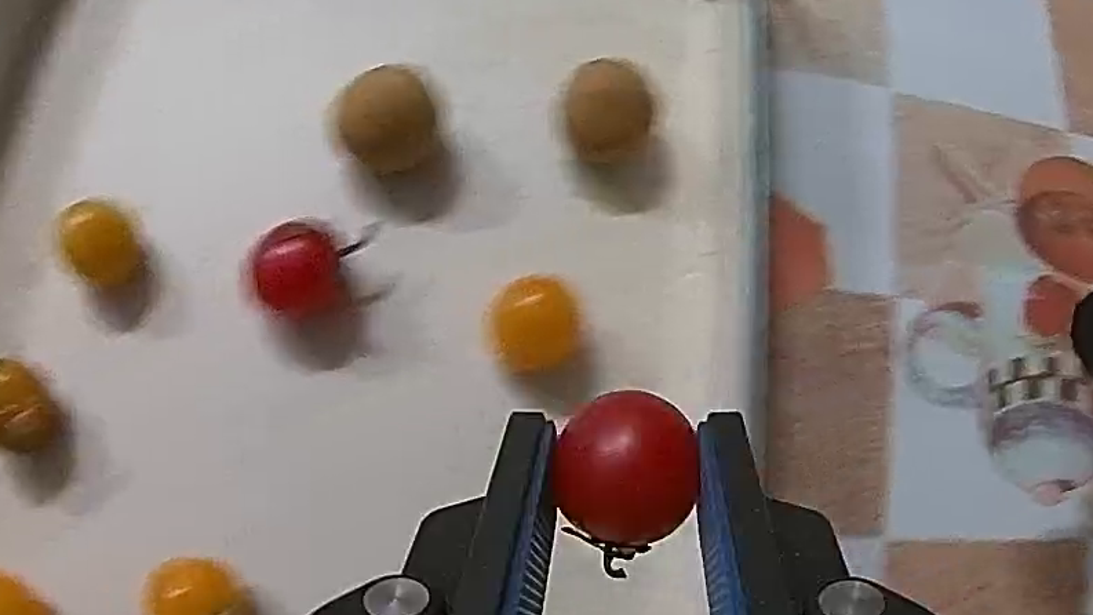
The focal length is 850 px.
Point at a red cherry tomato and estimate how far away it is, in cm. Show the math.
Position in the image: (622, 469)
Edges: (566, 519), (686, 421)
Apparent span = √((686 − 566)² + (519 − 421)²) = 155 px
Physical span ≈ 2.2 cm
Depth = focal length × physical span ÷ apparent span = 850 × 2.2 ÷ 155 = 12.1 cm
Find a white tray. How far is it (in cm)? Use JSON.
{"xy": [163, 21], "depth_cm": 21.1}
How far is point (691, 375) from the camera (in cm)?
19.9
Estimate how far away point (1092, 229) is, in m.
0.238
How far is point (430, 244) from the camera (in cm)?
20.0
